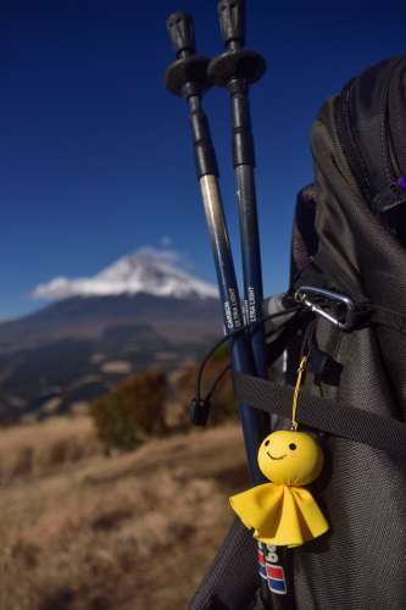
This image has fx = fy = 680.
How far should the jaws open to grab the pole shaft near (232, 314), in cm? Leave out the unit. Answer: 1.5
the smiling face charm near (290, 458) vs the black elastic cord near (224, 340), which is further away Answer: black elastic cord
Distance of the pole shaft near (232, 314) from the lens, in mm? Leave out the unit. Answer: 577
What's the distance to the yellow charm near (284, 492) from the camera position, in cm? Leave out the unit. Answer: 50.3
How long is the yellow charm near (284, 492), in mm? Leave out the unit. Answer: 84
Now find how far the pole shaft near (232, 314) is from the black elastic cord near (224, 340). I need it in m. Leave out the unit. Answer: 0.024
